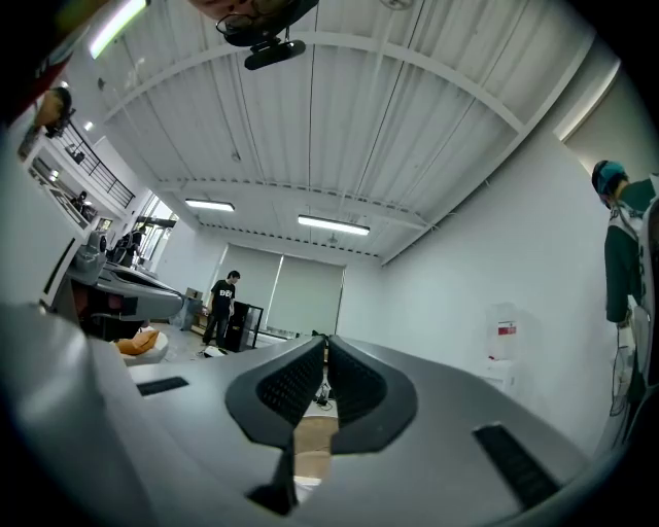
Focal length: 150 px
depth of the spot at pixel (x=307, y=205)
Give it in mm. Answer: 2385 millimeters.
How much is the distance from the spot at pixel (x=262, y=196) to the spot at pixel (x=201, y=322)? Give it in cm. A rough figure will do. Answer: About 356 centimeters, straight-line.
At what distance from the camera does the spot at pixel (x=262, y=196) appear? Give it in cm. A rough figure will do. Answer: 231 centimeters from the camera.
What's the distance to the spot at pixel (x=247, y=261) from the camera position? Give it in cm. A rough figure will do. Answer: Somewhere near 406 centimeters.
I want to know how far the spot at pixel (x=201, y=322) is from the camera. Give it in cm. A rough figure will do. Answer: Its depth is about 321 centimeters.
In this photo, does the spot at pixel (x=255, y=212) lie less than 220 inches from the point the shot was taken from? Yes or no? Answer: yes
